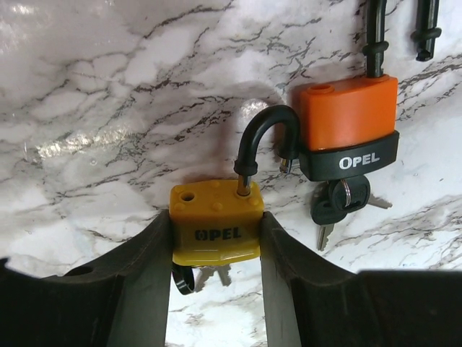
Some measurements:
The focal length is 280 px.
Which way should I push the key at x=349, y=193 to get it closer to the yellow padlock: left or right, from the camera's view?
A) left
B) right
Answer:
A
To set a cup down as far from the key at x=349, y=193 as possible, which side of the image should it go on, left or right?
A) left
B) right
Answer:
A
